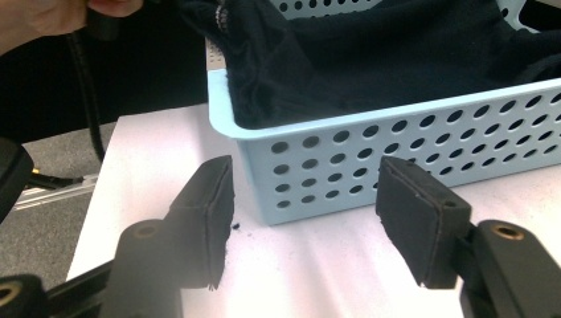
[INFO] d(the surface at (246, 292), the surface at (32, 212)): 1284 millimeters.
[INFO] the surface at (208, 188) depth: 79 millimeters.
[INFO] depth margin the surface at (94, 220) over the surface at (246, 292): 35 millimeters.
